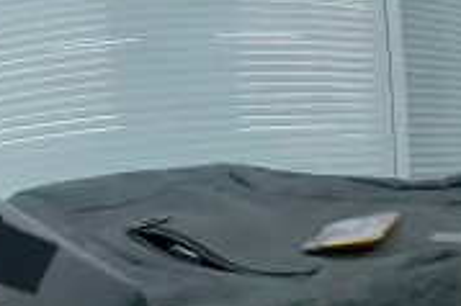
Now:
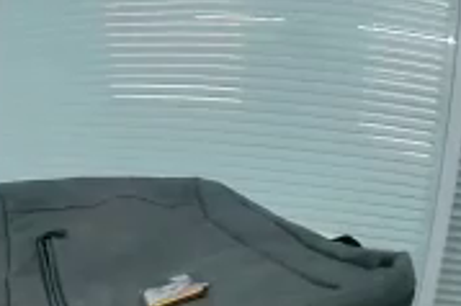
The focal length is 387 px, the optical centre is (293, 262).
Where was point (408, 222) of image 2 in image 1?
hidden
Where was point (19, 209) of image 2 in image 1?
[78, 209]
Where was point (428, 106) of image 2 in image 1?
[369, 84]
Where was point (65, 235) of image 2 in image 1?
[167, 220]
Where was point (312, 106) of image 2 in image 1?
[269, 96]
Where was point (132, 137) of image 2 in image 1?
[83, 154]
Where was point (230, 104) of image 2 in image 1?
[187, 103]
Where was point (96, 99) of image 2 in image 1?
[32, 118]
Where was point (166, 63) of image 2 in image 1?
[109, 69]
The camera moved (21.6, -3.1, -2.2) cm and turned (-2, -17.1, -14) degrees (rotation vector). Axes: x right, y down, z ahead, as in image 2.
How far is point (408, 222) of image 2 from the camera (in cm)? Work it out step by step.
In image 1: hidden, so can't triangulate
Depth ~ 76.5 cm
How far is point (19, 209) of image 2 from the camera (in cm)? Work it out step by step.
In image 1: (78, 209)
Lens distortion: too large to triangulate
Depth ~ 35.3 cm
